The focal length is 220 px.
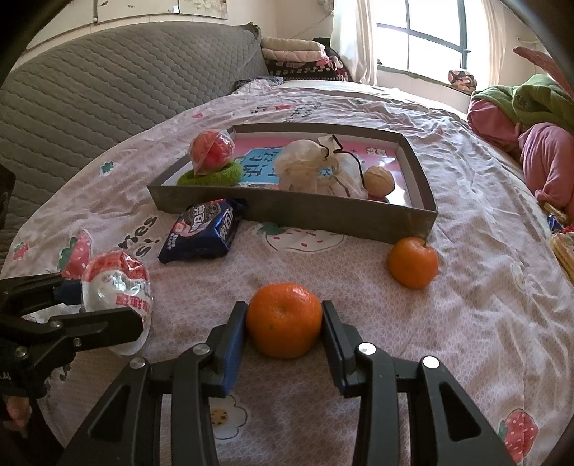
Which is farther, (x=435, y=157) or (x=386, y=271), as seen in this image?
(x=435, y=157)

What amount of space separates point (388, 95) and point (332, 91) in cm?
47.7

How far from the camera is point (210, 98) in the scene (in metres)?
0.92

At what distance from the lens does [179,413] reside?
4.6cm

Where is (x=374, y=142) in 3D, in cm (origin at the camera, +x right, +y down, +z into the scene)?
(14.7, -17.9, 30.9)

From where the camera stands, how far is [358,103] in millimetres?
546

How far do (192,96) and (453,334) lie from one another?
1.21 m

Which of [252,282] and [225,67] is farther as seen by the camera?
[225,67]

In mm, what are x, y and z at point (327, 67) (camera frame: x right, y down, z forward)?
(344, -1505, 1314)

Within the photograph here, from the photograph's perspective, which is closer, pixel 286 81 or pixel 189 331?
pixel 189 331

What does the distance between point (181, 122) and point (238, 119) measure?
229mm

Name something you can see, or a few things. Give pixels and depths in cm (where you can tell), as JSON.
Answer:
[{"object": "grey quilted headboard", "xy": [108, 93]}, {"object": "orange", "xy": [283, 319], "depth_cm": 9.8}, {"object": "blue cookie pack", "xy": [205, 233], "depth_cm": 15.9}, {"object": "grey shallow box", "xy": [323, 212], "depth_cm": 17.5}, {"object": "plastic-wrapped snack bowl", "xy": [118, 287], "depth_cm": 9.7}, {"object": "walnut", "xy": [379, 179], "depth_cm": 19.1}]

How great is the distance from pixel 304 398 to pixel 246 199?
0.529 ft

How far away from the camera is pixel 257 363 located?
110 millimetres

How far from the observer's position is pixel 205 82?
858 mm

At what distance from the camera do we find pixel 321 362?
10.7cm

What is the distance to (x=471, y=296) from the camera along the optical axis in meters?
0.13

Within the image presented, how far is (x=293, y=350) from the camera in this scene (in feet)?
0.32
